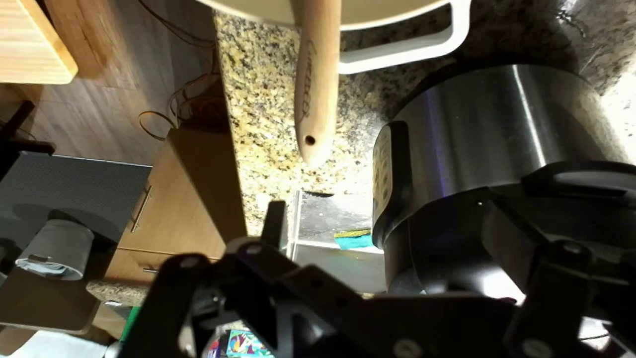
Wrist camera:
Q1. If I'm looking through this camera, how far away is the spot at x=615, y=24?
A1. 0.3 meters

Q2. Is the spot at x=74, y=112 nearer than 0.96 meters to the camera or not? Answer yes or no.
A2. No

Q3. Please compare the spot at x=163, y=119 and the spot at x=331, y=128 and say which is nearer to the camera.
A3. The spot at x=331, y=128

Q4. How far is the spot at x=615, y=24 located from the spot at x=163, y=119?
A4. 1.8 meters

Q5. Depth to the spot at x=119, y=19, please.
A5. 1.4 meters

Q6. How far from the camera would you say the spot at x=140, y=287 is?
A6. 1.2 meters

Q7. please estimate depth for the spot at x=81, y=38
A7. 1.5 meters

